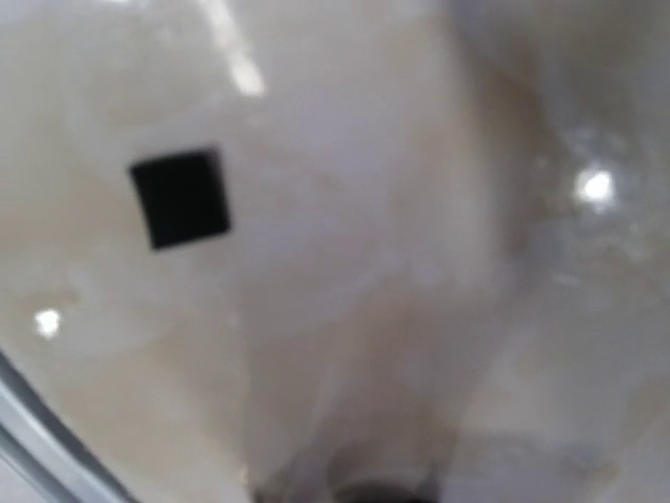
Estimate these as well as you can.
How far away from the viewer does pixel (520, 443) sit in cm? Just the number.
7.8
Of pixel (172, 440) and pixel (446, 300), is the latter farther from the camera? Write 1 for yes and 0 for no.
0
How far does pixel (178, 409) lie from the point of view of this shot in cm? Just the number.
8.1
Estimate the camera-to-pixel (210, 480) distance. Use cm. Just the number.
9.2
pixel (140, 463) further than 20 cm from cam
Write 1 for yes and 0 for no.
0
